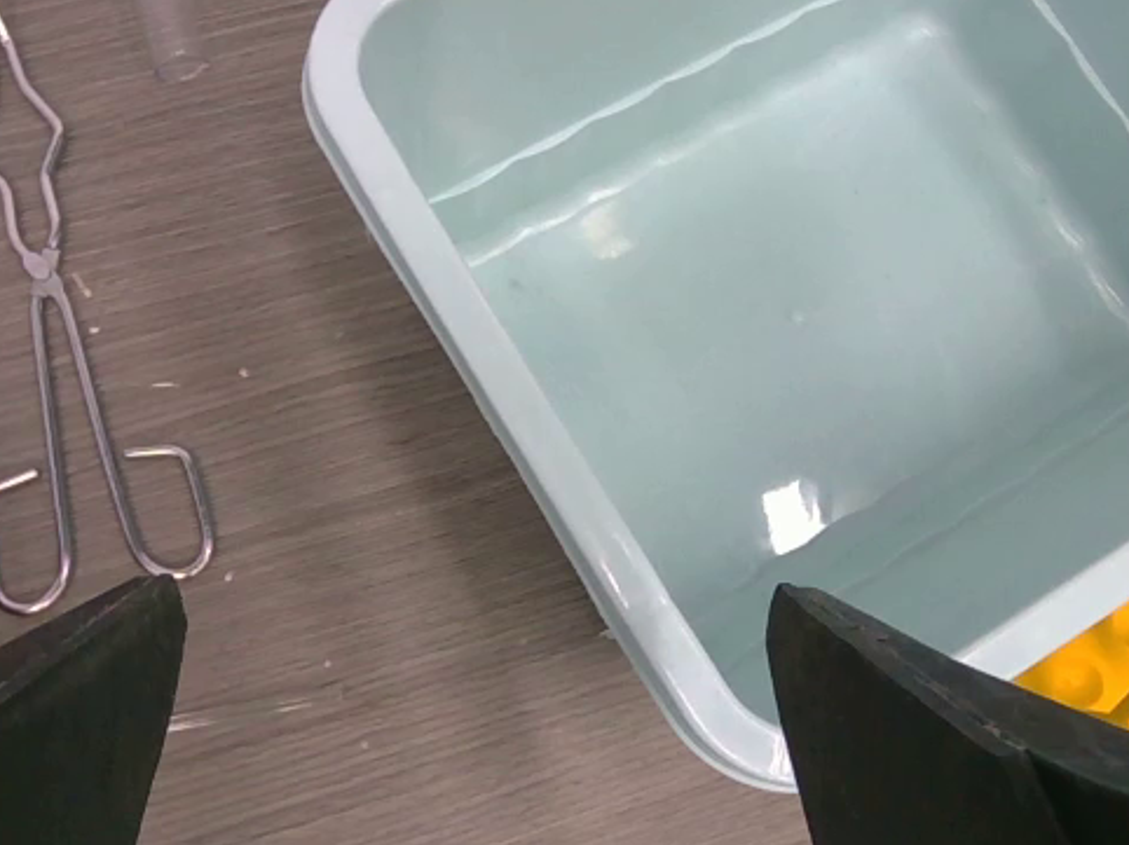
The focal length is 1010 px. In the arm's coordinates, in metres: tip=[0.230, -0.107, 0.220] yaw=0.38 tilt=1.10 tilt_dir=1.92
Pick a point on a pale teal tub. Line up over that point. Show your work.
Pale teal tub: at (926, 230)
Where the gripper would land: (434, 662)
Offset right in the picture ≈ 0.187 m
Offset up in the picture ≈ 0.164 m
Picture right, in the arm's axes = (cos(yaw), sin(yaw)) = (cos(0.38), sin(0.38)) = (0.929, 0.371)
Picture up, in the arm's axes = (-sin(yaw), cos(yaw)) = (-0.371, 0.929)
Move = offset right × picture right + offset up × picture up = 0.187 × (0.929, 0.371) + 0.164 × (-0.371, 0.929) = (0.113, 0.222) m
New position = tip + move = (0.230, -0.107) + (0.113, 0.222) = (0.343, 0.115) m
Length of the move = √(0.113² + 0.222²) = 0.249 m
Already lined up (within 0.02 m)? 0.249 ≥ 0.02, so no
